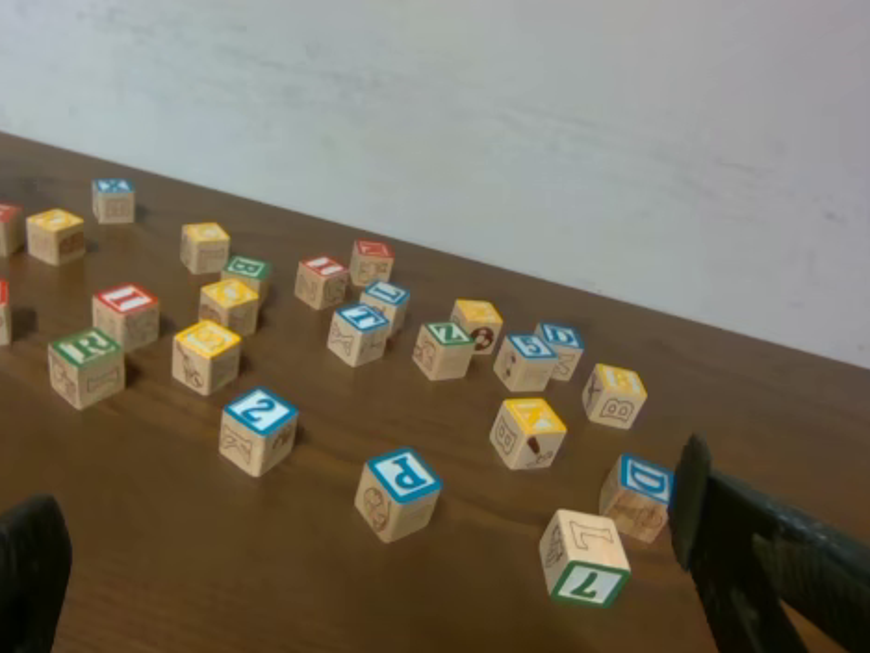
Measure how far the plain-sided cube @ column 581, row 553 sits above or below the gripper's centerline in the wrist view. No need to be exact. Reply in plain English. A correction of 6 inches down.
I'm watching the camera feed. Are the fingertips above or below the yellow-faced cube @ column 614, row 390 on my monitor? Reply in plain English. The fingertips appear below the yellow-faced cube @ column 614, row 390 in the photo.
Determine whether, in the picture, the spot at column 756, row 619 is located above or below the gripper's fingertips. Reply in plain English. In the picture, the spot at column 756, row 619 is below the gripper's fingertips.
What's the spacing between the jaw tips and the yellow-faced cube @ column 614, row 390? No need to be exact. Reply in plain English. I'd put it at 14 inches.
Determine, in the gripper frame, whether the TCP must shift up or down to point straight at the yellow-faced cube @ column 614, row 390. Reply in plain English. Go down.
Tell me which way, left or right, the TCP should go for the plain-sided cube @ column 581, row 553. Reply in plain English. I'd say right.
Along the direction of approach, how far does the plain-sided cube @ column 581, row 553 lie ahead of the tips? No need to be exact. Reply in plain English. Roughly 5 inches ahead of the tips.
